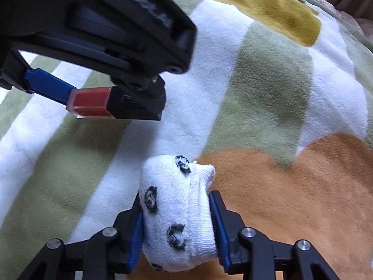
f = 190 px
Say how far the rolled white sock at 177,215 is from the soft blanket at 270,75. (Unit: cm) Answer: Estimated: 13.6 cm.
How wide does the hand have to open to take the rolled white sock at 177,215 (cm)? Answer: I'd say 3.4 cm.
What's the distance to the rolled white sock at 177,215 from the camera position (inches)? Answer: Approximately 3.4 in.
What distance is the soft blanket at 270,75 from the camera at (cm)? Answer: Maybe 14.2 cm.
